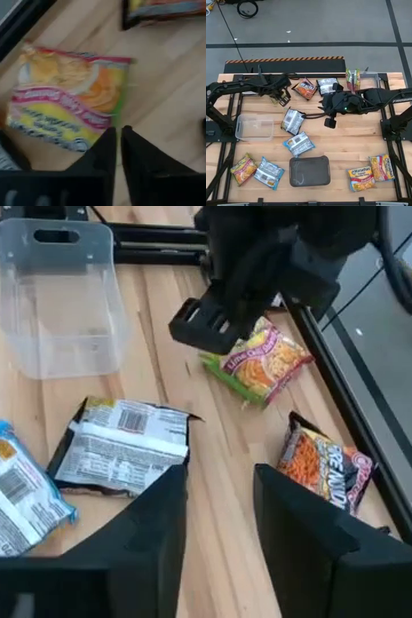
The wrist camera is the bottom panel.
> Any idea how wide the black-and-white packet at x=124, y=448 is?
13.2 cm
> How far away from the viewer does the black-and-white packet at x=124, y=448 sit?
38.3 cm
